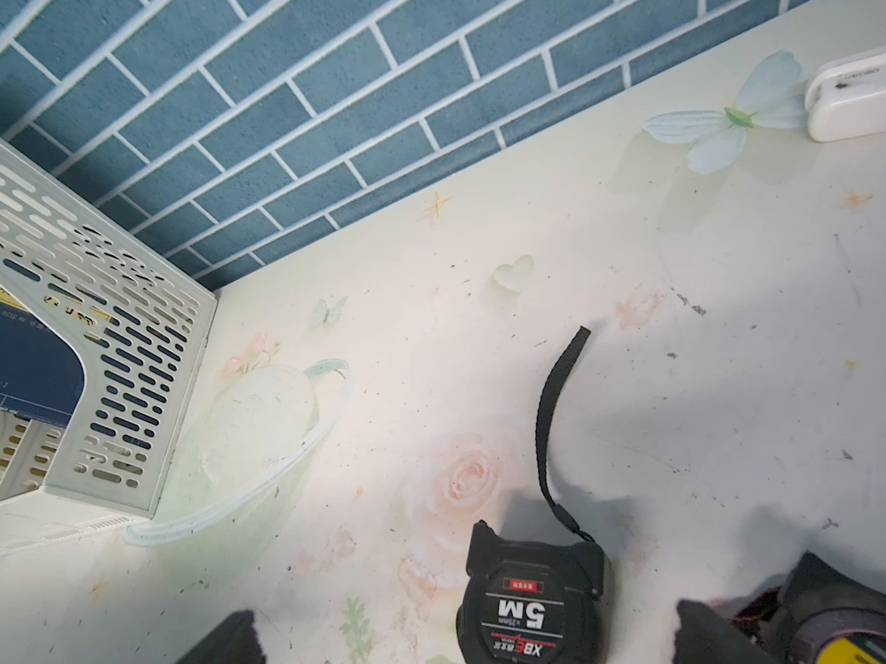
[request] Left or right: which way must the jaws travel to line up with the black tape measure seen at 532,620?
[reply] right
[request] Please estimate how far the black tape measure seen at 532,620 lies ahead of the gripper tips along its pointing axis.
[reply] 63 millimeters
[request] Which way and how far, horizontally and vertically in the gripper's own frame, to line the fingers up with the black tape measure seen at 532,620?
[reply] right: 33 millimeters / down: 86 millimeters
